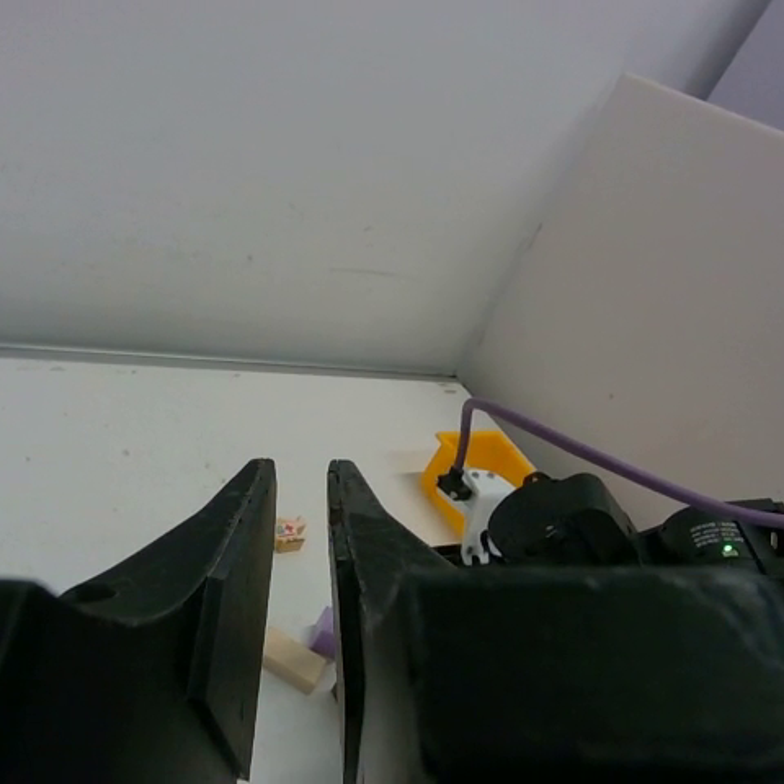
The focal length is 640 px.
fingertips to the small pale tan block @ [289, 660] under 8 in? No
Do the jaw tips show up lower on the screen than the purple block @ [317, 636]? No
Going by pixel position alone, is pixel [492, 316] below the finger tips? No
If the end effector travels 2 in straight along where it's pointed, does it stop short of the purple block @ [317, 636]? Yes
